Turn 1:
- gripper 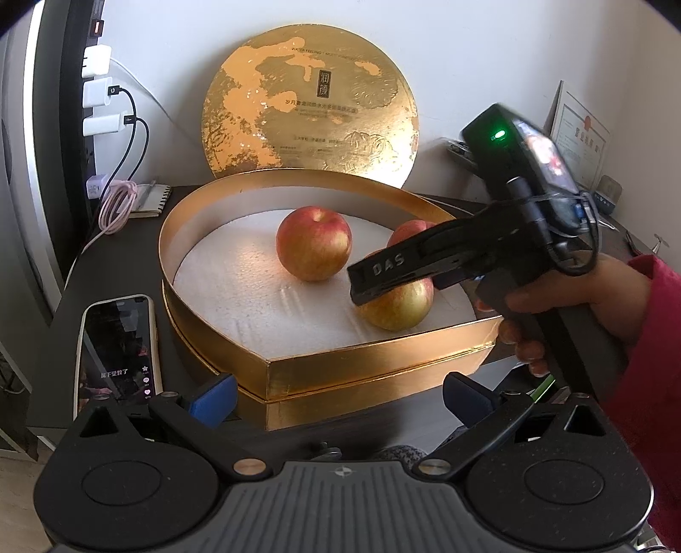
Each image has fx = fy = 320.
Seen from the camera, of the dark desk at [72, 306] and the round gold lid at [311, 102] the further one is the round gold lid.
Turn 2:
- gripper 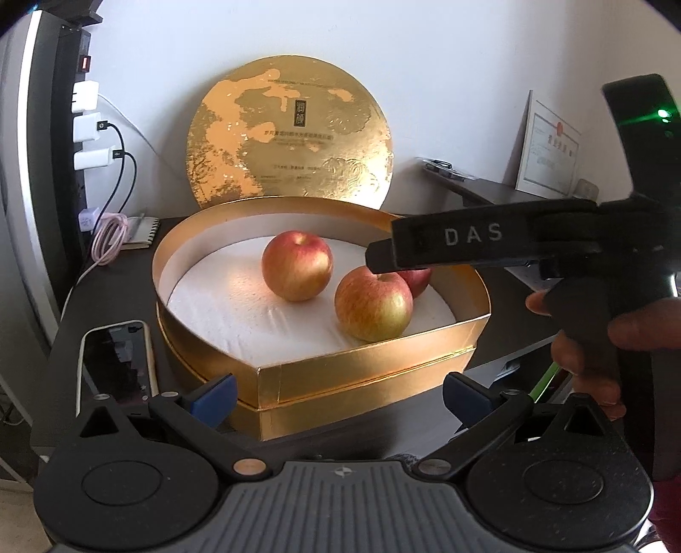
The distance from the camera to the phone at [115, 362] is 9.5 inches.
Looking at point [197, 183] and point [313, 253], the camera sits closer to point [313, 253].
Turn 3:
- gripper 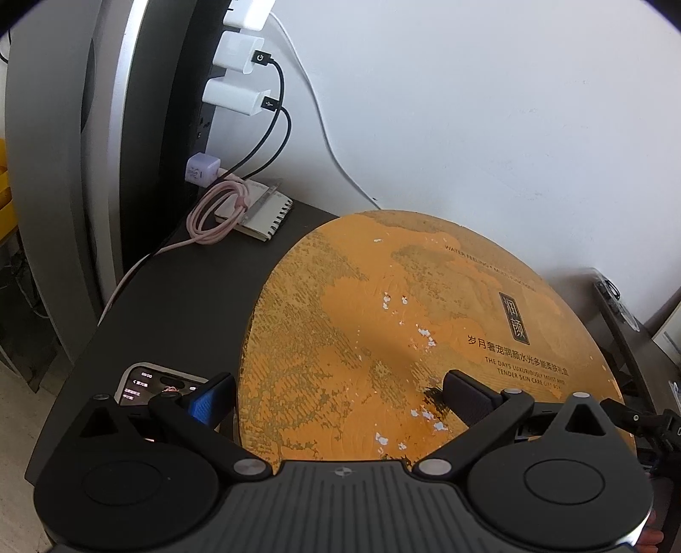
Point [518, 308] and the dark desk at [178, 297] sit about 12.0 inches from each other.
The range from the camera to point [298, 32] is 11.7 inches.
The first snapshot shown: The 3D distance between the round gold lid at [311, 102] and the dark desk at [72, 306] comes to 17.1 inches.
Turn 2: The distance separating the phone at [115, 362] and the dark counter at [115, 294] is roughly 5.4 inches.
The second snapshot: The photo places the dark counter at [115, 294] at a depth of 13.1 inches.
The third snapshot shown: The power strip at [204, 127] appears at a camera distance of 12.5 inches.
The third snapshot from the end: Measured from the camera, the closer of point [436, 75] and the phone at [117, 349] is the phone at [117, 349].
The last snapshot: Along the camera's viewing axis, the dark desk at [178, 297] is 10.8 inches out.
